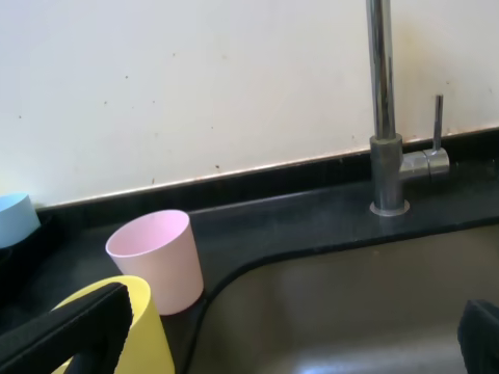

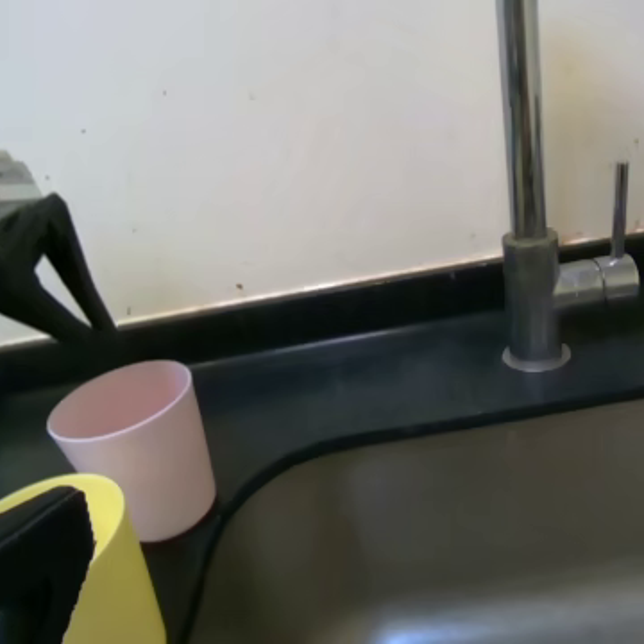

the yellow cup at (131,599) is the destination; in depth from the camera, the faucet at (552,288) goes closer
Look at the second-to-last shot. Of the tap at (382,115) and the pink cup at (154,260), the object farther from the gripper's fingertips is the tap.
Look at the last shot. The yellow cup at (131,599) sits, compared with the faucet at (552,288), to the left in the photo.
